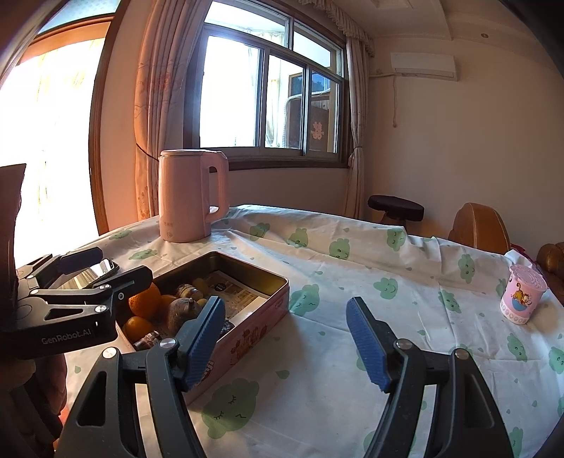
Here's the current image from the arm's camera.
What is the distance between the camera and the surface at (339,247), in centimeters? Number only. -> 43.4
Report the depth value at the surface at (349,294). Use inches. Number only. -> 12.6
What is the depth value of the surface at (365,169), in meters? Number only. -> 2.406
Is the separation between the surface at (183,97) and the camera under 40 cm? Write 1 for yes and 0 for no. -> 0
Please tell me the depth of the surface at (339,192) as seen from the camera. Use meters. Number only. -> 2.287
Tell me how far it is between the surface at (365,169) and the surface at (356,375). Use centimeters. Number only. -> 261.3
